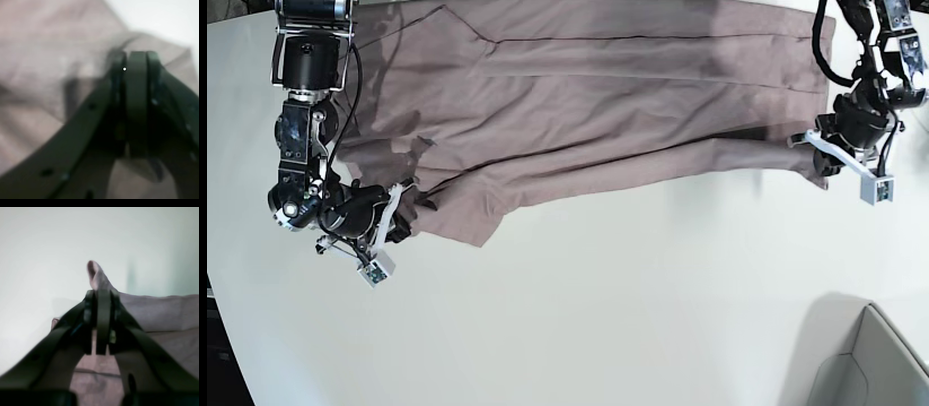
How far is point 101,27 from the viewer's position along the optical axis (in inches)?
5.35

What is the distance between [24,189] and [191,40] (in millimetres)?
115

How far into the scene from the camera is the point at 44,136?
0.478ft

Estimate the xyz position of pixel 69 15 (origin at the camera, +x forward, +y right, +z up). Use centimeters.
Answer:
(13.8, -1.5, 4.5)

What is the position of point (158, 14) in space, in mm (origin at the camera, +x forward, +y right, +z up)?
(136, 33, 48)

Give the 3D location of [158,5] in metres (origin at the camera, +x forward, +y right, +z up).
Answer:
(0.135, 0.033, 0.053)

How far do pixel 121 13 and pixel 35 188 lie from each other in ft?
0.351

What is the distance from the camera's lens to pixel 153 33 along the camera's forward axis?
13.7 cm

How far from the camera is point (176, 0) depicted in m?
0.133

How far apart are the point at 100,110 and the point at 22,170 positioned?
2.8 centimetres

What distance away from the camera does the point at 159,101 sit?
0.086 m

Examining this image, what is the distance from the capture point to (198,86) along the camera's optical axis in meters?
0.138

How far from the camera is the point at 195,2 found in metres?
0.131

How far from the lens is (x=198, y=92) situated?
13.8cm

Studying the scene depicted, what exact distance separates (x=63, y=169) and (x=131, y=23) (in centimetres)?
9.9

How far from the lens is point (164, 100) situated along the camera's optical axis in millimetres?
85

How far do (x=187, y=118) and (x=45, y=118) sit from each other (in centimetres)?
9.0
